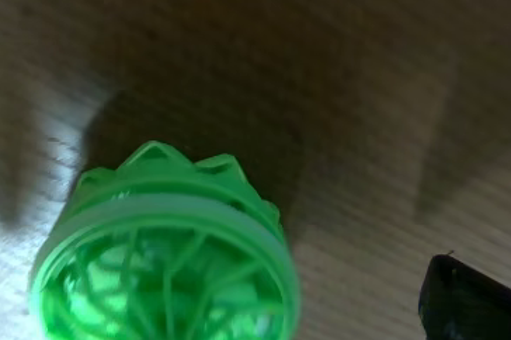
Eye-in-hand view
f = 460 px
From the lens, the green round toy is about 8.0 centimeters away.
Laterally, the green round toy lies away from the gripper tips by 0.5 centimeters to the left.
